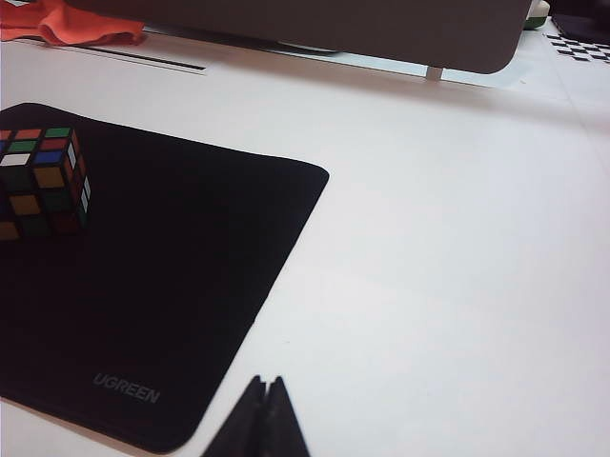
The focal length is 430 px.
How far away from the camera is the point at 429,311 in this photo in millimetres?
282

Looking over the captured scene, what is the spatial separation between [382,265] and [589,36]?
3.227 ft

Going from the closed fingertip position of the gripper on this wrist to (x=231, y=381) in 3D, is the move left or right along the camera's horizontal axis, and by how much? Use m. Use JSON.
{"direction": "left", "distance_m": 0.033}

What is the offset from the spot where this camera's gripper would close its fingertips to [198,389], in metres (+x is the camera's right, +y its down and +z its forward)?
(-0.048, 0.046, 0.127)

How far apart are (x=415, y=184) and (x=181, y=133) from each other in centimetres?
24.8

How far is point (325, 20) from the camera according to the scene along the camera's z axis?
2.154ft

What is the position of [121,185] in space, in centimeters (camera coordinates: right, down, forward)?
(-16.0, -3.6, 36.9)

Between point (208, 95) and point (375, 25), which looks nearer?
point (208, 95)

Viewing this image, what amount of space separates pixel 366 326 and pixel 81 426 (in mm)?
160

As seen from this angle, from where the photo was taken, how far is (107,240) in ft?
1.021

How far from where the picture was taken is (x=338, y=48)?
67.6 cm

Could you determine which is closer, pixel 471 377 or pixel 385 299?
pixel 471 377

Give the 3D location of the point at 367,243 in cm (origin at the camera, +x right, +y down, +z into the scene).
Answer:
(4.4, 1.2, 33.5)

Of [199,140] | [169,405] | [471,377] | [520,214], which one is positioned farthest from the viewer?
[199,140]

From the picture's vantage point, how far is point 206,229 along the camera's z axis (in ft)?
1.079

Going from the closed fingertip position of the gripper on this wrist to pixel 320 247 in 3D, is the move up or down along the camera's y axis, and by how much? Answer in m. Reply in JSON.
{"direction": "up", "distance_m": 0.022}

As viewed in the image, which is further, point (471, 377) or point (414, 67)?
point (414, 67)

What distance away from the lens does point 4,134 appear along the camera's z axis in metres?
0.304

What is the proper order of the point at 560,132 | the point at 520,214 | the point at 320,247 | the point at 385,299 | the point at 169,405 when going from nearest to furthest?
1. the point at 169,405
2. the point at 385,299
3. the point at 320,247
4. the point at 520,214
5. the point at 560,132

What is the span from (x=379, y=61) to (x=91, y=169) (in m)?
0.516

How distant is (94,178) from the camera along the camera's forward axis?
1.227 feet

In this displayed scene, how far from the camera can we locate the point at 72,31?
68.2cm

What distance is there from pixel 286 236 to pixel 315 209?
0.047 m

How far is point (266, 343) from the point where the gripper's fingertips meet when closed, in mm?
160

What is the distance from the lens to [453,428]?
220 millimetres

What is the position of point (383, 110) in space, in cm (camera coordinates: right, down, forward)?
(9.4, -14.9, 55.7)

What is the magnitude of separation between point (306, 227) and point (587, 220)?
25.1cm
